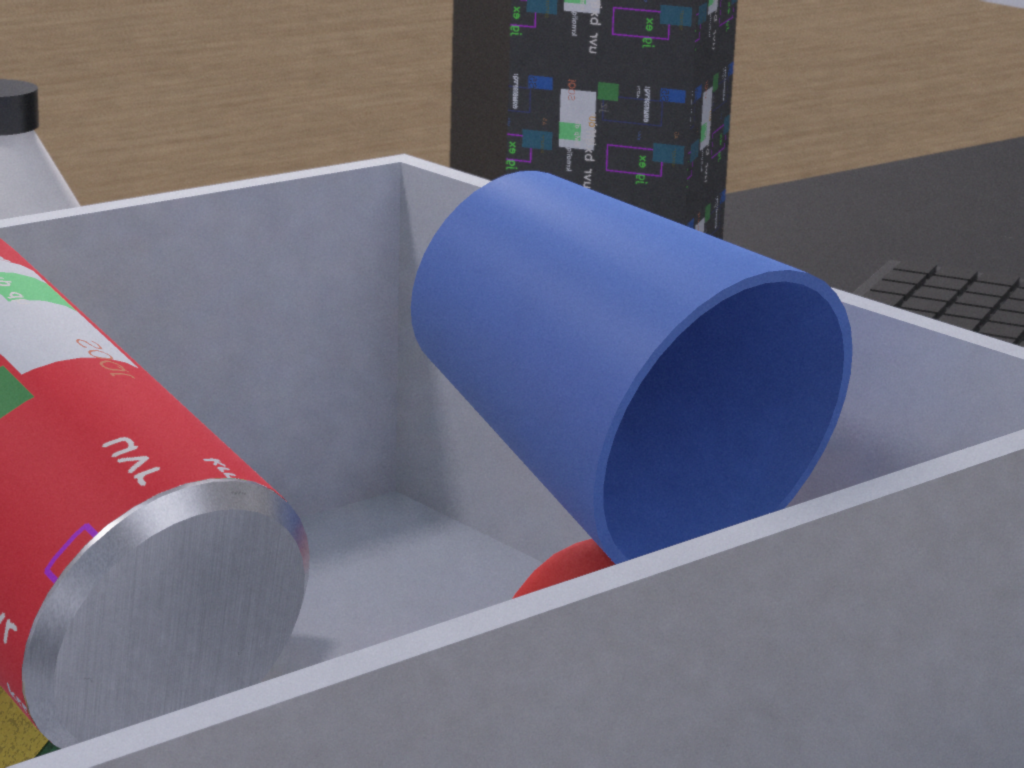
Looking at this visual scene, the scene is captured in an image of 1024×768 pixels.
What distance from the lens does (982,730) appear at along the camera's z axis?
52.2cm

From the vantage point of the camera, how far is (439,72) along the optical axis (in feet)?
15.559

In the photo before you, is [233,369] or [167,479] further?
[233,369]

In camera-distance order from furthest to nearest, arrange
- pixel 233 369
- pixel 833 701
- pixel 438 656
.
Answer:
pixel 233 369, pixel 833 701, pixel 438 656

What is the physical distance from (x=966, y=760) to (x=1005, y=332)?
0.434 metres

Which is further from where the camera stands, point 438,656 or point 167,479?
point 167,479

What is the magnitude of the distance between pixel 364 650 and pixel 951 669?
16.9cm

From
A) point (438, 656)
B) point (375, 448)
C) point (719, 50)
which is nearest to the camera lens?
point (438, 656)

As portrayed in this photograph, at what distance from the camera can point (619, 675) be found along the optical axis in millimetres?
431

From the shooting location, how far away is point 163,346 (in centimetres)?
69.9

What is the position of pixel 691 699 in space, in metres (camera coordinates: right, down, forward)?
(0.036, 0.063, 0.448)

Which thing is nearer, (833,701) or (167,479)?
(167,479)

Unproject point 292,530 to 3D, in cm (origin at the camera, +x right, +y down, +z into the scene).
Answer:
(-4.4, 2.9, 45.2)

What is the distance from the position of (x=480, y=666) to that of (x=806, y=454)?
188 millimetres

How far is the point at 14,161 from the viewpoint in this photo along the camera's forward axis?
2.450 ft

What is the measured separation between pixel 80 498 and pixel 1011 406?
25.2 cm

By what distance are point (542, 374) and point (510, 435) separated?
0.087 feet

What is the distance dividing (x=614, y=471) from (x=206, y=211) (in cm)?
18.3

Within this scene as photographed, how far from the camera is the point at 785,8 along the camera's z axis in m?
5.650

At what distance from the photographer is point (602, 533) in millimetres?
529

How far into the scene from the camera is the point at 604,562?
0.561 m

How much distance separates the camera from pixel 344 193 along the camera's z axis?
0.730 meters

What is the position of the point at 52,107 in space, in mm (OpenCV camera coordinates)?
(-880, -530, 4306)
